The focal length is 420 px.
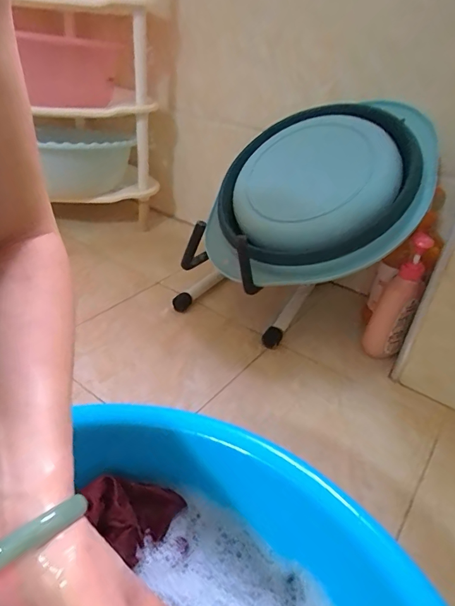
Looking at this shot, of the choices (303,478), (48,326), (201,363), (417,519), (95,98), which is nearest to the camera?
(48,326)

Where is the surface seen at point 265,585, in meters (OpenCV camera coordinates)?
(0.033, 0.241, 0.358)

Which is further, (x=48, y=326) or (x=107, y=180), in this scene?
(x=107, y=180)

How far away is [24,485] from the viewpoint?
232 mm

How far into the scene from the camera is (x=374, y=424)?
2.054 feet

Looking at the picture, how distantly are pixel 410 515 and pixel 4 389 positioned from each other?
0.491 metres

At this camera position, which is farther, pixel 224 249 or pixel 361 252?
pixel 224 249

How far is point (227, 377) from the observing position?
70.6 cm

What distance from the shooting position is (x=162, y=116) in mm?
1046

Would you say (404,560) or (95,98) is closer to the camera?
(404,560)

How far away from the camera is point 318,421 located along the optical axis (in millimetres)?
634

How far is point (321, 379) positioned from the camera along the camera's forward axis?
2.321 ft

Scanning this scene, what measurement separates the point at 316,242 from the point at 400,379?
0.889 ft

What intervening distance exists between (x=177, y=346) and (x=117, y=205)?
50.4cm

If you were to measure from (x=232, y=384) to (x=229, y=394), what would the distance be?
1.10 inches

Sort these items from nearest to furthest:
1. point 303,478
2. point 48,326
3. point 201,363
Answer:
point 48,326
point 303,478
point 201,363

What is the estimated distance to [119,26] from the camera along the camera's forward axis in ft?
3.154

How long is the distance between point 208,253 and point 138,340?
20.1 cm

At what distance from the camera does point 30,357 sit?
278 millimetres

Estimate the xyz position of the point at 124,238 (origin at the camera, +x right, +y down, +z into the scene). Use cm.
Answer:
(-25.3, -16.0, 103.4)

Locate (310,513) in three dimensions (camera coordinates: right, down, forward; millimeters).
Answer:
(67, 169, 337)

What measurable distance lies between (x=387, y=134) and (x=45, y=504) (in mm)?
669

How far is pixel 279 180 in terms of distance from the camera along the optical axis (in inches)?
30.08
